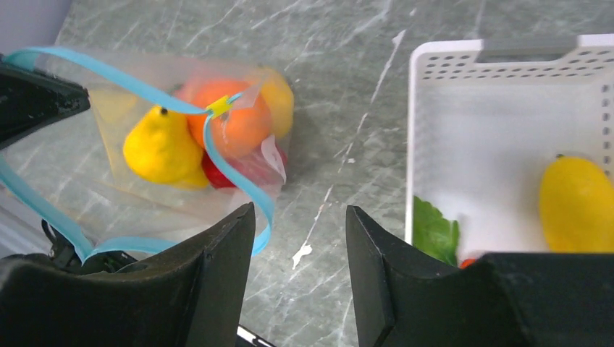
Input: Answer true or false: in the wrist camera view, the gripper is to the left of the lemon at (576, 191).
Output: True.
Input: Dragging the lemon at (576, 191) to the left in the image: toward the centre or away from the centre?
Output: Toward the centre.
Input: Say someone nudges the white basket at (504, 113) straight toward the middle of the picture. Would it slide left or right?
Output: Left.
